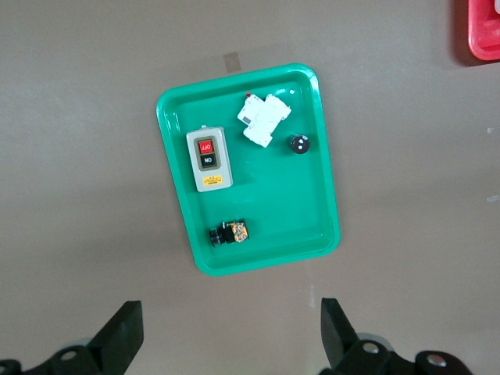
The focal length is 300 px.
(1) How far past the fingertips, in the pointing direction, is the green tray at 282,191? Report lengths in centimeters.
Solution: ~38.5 cm
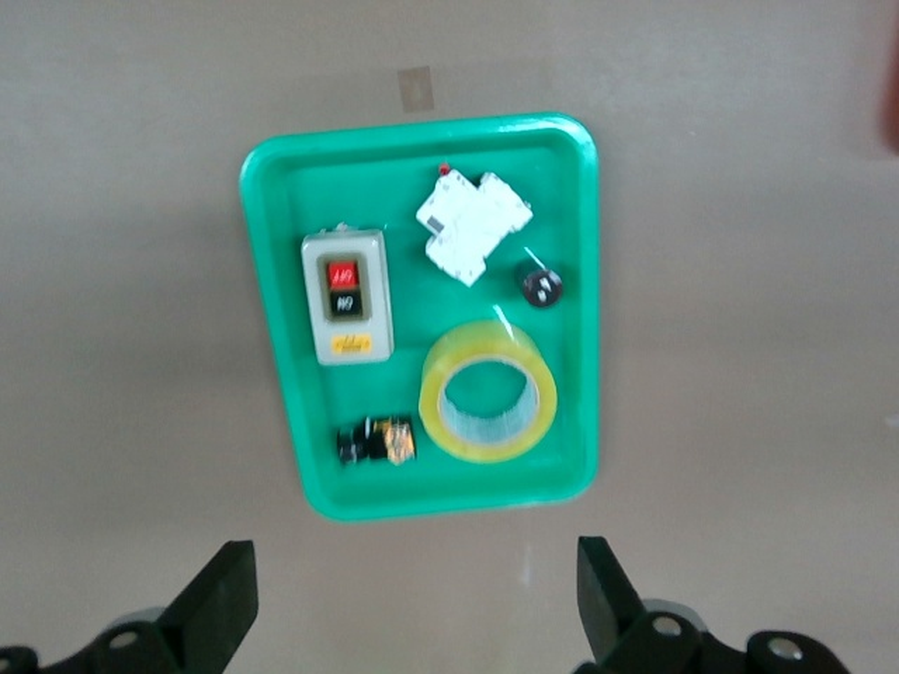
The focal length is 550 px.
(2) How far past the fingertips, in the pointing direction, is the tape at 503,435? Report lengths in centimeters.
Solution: ~30.1 cm
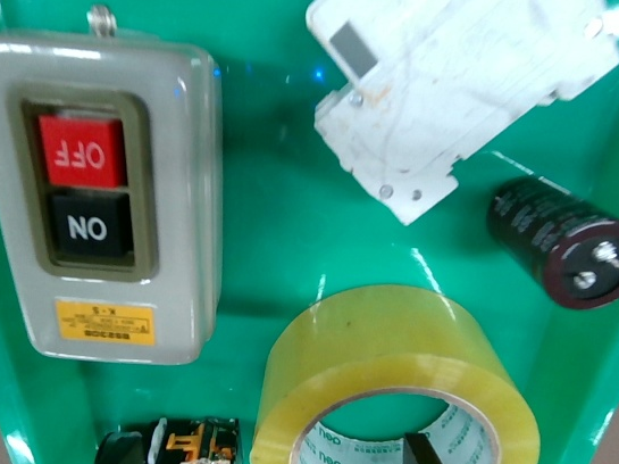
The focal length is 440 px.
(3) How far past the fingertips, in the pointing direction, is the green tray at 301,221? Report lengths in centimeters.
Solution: ~2.0 cm
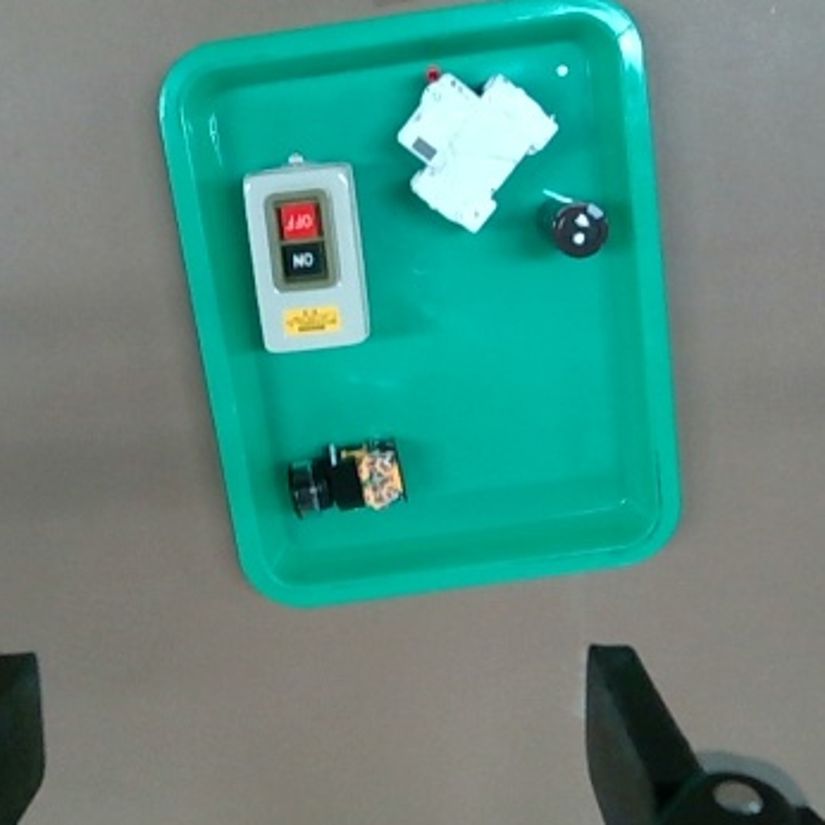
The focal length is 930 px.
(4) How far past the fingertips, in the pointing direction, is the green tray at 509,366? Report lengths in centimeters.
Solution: ~39.3 cm
